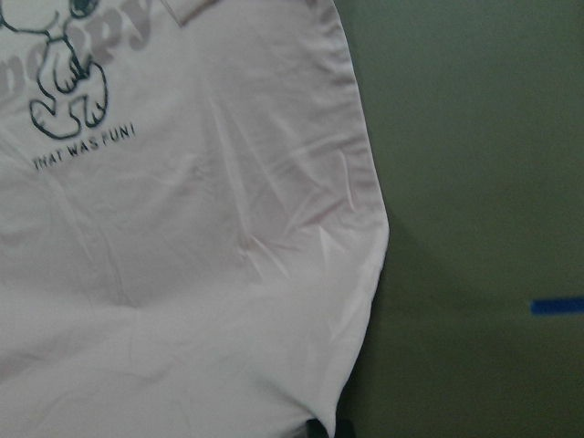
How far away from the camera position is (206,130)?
33.9 centimetres

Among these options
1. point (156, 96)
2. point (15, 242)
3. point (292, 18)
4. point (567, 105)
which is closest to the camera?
point (567, 105)

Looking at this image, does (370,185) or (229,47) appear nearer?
(370,185)

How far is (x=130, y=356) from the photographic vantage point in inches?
13.47

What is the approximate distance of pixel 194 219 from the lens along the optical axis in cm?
34.5

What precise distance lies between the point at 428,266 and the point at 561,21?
0.597ft

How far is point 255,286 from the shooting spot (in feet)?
1.085

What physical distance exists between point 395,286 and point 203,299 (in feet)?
0.499

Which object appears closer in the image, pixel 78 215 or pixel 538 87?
pixel 538 87

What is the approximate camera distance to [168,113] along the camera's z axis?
0.350 meters

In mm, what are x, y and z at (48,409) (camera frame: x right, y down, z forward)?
(-200, 157, 345)

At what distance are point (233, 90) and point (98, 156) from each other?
0.450 feet

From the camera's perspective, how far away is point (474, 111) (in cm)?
28.9

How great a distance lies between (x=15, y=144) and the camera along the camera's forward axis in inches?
15.33

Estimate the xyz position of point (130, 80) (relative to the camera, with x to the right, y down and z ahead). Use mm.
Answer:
(-138, -116, 358)

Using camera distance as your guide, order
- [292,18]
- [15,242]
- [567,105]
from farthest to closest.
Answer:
[15,242]
[292,18]
[567,105]

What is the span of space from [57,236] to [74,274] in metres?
0.038

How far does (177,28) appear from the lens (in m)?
0.345

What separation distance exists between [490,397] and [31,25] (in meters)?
0.487

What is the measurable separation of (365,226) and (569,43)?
178 millimetres

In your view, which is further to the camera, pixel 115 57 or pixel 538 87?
pixel 115 57

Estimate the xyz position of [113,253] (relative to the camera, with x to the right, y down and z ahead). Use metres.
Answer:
(-0.155, 0.031, 0.363)

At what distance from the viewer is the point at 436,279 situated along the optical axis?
296 millimetres
